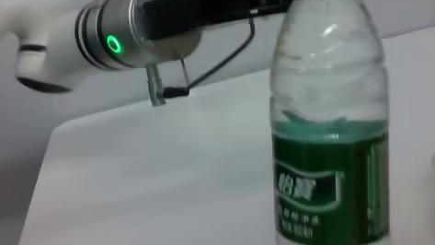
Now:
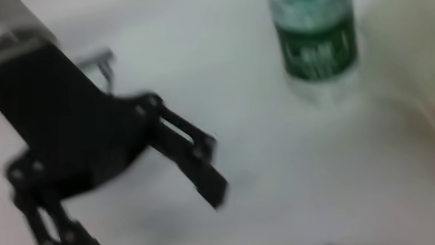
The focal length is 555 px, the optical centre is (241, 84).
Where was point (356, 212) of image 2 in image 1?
out of view
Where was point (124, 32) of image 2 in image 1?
[208, 161]
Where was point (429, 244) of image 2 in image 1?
out of view
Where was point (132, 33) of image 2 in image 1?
[216, 162]
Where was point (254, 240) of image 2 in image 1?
out of view
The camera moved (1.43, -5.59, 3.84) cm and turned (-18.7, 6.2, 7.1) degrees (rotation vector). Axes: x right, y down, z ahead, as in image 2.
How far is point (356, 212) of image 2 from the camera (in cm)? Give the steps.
In image 1: out of view, so can't triangulate
Depth by eye ≈ 36.0 cm
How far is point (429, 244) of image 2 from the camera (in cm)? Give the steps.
In image 1: out of view, so can't triangulate
Depth by eye ≈ 33.4 cm
